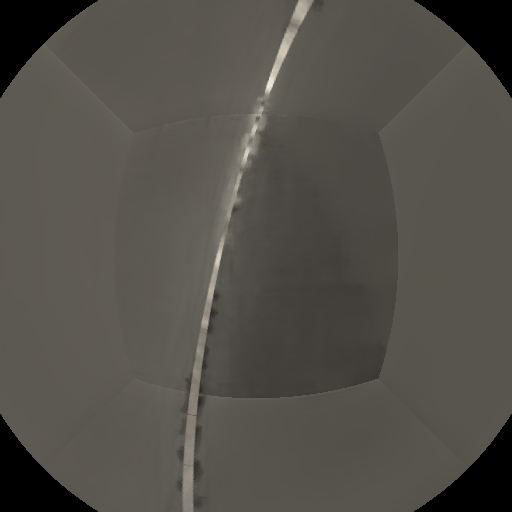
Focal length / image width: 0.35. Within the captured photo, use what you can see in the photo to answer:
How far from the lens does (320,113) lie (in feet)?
0.199

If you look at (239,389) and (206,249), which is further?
(206,249)

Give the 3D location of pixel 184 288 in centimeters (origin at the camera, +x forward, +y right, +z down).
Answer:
(32.9, -13.9, 6.3)

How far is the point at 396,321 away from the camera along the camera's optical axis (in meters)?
0.019

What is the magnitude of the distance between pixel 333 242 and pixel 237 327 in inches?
4.68

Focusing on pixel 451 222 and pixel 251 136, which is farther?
pixel 251 136

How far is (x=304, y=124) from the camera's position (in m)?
0.081

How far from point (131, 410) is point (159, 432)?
0.601 feet

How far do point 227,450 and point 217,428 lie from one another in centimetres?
6.6

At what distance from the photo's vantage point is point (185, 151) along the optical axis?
13.4 centimetres

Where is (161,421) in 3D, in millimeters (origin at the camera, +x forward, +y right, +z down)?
(184, -160, 281)

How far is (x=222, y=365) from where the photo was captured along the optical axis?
174mm

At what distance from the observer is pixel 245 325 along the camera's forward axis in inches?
4.42

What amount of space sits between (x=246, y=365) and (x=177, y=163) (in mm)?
155

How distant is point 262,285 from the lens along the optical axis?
3.76 inches

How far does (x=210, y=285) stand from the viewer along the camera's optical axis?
2567 millimetres

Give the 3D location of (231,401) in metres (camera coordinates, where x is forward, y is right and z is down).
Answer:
(0.098, -0.017, 0.102)

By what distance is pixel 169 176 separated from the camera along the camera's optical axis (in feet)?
0.395

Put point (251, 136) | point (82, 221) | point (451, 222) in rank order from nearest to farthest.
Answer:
1. point (451, 222)
2. point (82, 221)
3. point (251, 136)

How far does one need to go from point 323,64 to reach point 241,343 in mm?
192

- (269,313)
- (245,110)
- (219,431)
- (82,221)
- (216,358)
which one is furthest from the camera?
(245,110)

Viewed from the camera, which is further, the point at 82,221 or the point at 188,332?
the point at 188,332

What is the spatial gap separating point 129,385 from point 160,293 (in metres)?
0.101
